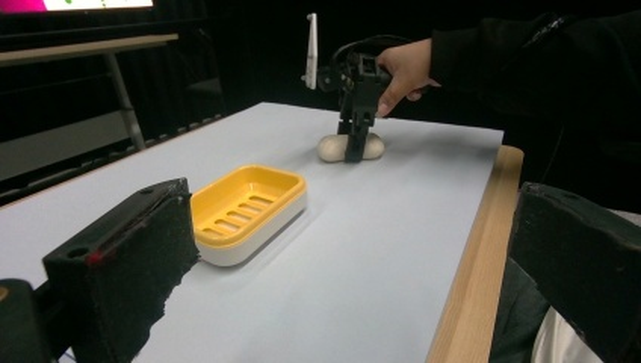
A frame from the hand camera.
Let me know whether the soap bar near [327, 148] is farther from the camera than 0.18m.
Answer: yes
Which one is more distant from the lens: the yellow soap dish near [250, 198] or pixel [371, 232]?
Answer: the yellow soap dish near [250, 198]
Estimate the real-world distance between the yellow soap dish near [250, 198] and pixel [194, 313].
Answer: 0.151m
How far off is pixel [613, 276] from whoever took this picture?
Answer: 0.062m
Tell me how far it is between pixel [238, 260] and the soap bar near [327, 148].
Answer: 0.219m
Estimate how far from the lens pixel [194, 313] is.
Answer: 0.246m
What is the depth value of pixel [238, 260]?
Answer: 0.280m
